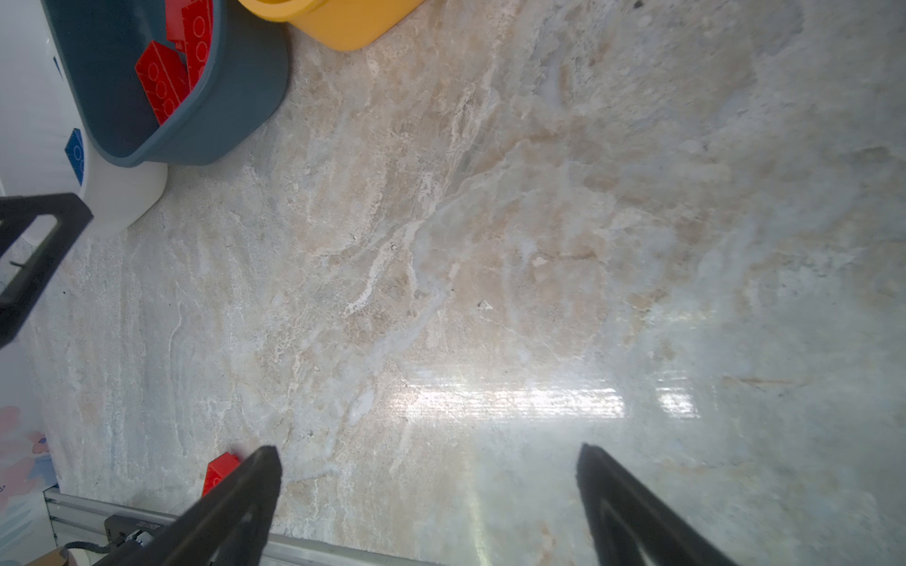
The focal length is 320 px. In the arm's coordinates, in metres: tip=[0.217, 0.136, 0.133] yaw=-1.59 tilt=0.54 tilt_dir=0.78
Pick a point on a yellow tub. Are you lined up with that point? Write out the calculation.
Yellow tub: pixel (344, 24)
Where the gripper would land: (501, 347)
Error right in the image: about -0.085 m
Error up in the image: about 0.178 m
Image right, in the arm's axes = (cos(yaw), sin(yaw)) = (cos(-1.59), sin(-1.59)) = (-0.019, -1.000)
Image up, in the arm's axes = (-sin(yaw), cos(yaw)) = (1.000, -0.019)
Move = error right * image right + error up * image up = -0.085 * (-0.019, -1.000) + 0.178 * (1.000, -0.019) = (0.180, 0.082) m
New position = tip + move = (0.217, 0.136) + (0.180, 0.082) = (0.397, 0.218) m
Length of the move = sqrt(0.180^2 + 0.082^2) = 0.198 m
Lined up (within 0.02 m)? 0.198 >= 0.02, so no
